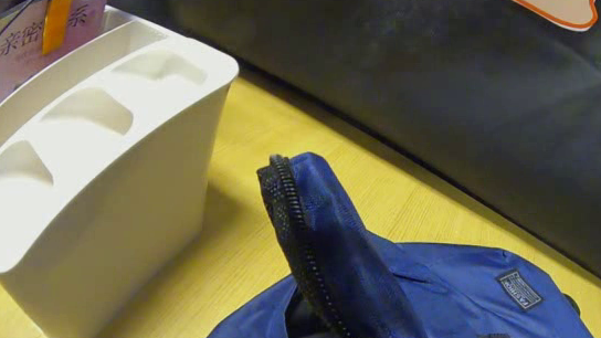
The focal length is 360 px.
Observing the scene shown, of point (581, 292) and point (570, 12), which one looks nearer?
point (570, 12)

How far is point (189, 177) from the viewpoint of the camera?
309 mm

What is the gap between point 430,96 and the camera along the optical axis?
0.474 m

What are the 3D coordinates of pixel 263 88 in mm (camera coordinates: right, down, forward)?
(-80, -170, 667)

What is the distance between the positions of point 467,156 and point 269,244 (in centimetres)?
32.2

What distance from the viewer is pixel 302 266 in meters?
0.125

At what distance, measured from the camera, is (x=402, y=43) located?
45.5 cm

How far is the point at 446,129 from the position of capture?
1.594 feet

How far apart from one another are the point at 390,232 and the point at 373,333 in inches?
13.72

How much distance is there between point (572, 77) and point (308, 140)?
1.315ft

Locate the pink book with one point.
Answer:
(31, 40)

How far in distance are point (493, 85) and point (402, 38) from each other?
145 mm

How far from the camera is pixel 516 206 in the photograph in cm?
48.0

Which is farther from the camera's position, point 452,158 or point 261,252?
point 452,158

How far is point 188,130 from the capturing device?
0.862ft

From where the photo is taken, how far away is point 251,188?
1.481 ft

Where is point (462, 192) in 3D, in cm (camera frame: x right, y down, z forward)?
(27.7, 4.3, 56.4)

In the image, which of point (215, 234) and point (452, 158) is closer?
point (215, 234)
